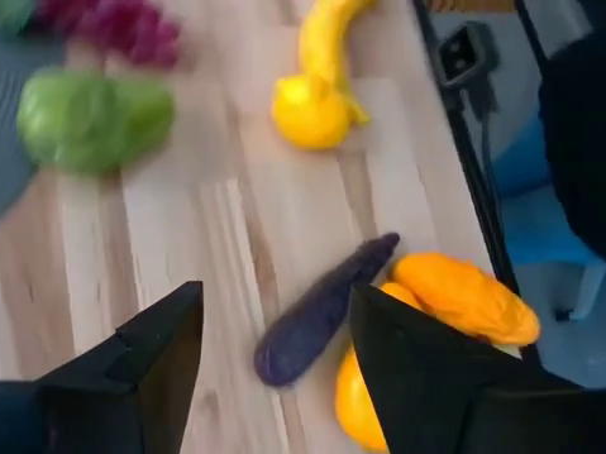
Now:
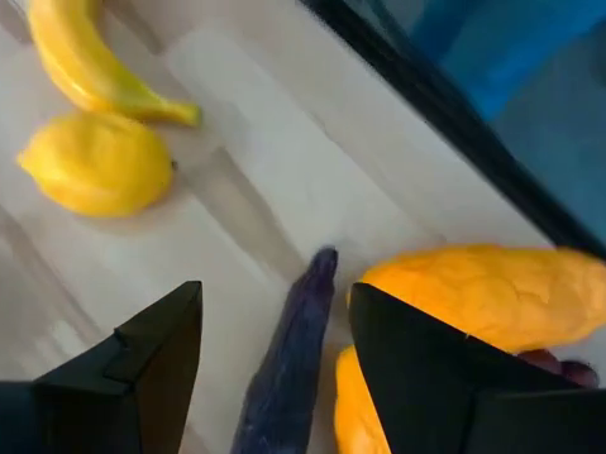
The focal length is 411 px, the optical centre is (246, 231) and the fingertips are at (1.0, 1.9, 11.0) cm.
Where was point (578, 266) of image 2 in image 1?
[524, 306]
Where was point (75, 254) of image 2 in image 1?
[260, 150]
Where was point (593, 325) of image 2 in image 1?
[517, 338]
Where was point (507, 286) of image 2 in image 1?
[490, 294]
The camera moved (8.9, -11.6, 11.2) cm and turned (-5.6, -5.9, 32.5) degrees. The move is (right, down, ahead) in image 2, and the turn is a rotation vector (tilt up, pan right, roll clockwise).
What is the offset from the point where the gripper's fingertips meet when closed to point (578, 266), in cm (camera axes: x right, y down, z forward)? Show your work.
Same point in image 1: (524, 306)
Lens distortion: small
With the camera's turn undone = (524, 306) rotated by (5.6, 5.9, -32.5) degrees = (576, 85)
Parallax in y = 85 − 266 = -181 px
Pixels from centre = 85 − 231 = -146 px
Depth = (focal length × move down − pixels from centre × move ahead) ÷ parallax = (411 × (-11.6) − (-146) × 11.2) ÷ (-181) = (-4767.6 − (-1635.2)) ÷ (-181) = -3132.4 ÷ (-181) = 17.3 cm
Right of the camera ≈ 14.2 cm
Down from the camera ≈ 1.5 cm
From the fingertips = (right, down, depth) − fingertips = (14.2, 1.5, 17.3) − (1.0, 1.9, 11.0) = (13.2, -0.4, 6.3) cm
Between the fingers? no
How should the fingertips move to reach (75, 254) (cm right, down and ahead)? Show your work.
Same point in image 1: (260, 150)
Lens distortion: small
With the camera's turn undone = (260, 150) rotated by (5.6, 5.9, -32.5) degrees = (243, 103)
Parallax in x = 243 − 75 = 168 px
Pixels from centre = 243 − 246 = -3 px
Depth = (focal length × move right − pixels from centre × move ahead) ÷ parallax = (411 × 8.9 − (-3) × 11.2) ÷ 168 = (3657.9 − (-33.6)) ÷ 168 = 3691.5 ÷ 168 = 22.0 cm
Right of the camera = (x − centre x) × depth ÷ focal length = (75 − 246) × 22.0 ÷ 411 = -9.2 cm
Down from the camera = (y − centre y) × depth ÷ focal length = (254 − 231) × 22.0 ÷ 411 = 1.2 cm
From the fingertips = (right, down, depth) − fingertips = (-9.2, 1.2, 22.0) − (1.0, 1.9, 11.0) = (-10.2, -0.7, 11.0) cm
Between the fingers? no
